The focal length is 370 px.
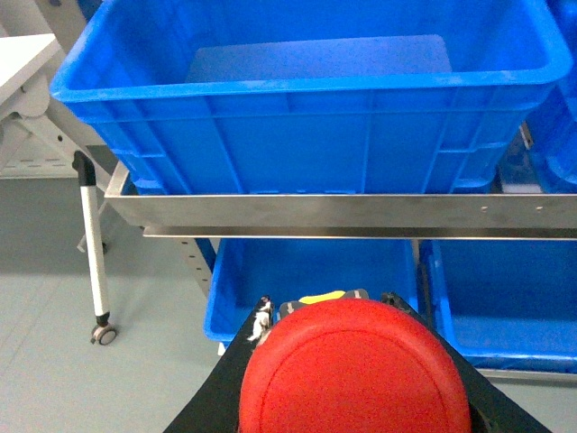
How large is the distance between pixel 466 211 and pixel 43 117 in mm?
977

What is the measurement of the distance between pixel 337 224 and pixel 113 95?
26.9cm

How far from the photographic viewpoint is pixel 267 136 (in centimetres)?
33.6

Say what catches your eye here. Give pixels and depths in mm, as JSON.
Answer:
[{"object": "deep blue box", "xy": [306, 100], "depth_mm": 295}, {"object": "red button", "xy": [352, 374], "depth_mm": 62}]

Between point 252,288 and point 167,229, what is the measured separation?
438mm

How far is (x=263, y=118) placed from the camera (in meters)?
0.316

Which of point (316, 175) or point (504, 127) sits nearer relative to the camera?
point (504, 127)

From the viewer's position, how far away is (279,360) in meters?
0.062

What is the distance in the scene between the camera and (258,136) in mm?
337

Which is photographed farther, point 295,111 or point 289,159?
point 289,159

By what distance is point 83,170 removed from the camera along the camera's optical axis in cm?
100.0

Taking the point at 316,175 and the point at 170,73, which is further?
the point at 170,73

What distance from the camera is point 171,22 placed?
0.510 metres

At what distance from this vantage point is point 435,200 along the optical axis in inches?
15.38

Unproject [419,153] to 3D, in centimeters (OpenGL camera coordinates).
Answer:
(11.7, 6.7, -34.2)

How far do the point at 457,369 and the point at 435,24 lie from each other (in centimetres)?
60.1

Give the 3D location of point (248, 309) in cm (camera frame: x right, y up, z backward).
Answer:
(-11.3, -20.3, -87.6)

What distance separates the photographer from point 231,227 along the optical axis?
18.92 inches
